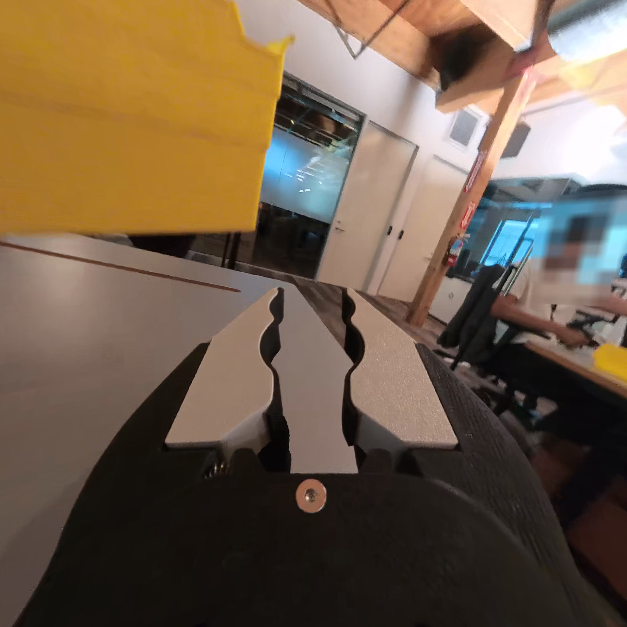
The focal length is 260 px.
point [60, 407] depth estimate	182 millimetres.
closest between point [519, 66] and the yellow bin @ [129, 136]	The yellow bin @ [129, 136].
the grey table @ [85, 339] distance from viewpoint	255 millimetres.
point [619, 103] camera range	3027 millimetres.
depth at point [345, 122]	3632 millimetres.
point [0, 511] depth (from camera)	124 millimetres.
